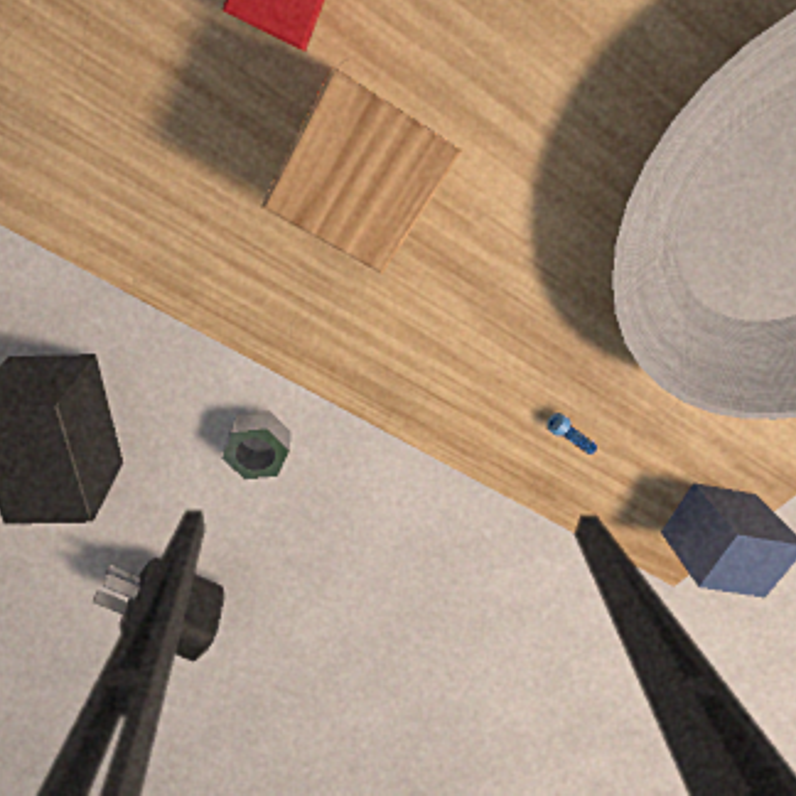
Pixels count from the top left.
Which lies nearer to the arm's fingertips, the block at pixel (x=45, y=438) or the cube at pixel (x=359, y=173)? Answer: The cube.
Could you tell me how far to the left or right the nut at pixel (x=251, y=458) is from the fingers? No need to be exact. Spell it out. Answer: Left by forty-five millimetres.
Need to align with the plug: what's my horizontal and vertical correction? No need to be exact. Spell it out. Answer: Left by seventy-four millimetres / down by one hundred seventy-two millimetres.
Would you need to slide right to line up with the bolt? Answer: Yes.
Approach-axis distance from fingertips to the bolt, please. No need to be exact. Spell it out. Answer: One hundred twenty-six millimetres.
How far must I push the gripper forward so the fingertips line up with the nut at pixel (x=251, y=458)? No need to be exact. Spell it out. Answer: One hundred twenty-seven millimetres.
